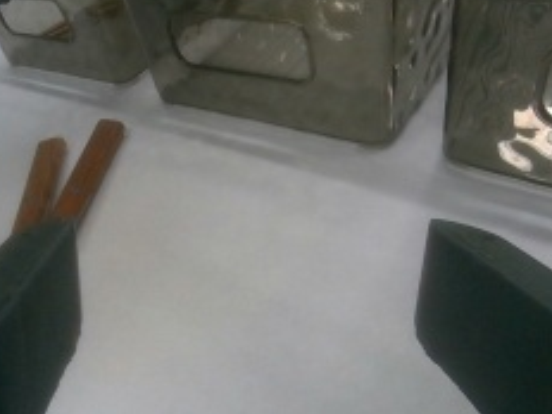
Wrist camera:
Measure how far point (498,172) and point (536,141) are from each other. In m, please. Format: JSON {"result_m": 0.023}
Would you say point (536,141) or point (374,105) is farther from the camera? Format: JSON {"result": "point (374,105)"}
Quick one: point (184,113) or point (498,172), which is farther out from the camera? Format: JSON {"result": "point (184,113)"}
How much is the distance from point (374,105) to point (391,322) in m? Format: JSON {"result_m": 0.098}
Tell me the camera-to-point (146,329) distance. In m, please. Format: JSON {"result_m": 0.200}
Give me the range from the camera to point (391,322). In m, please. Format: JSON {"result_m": 0.188}
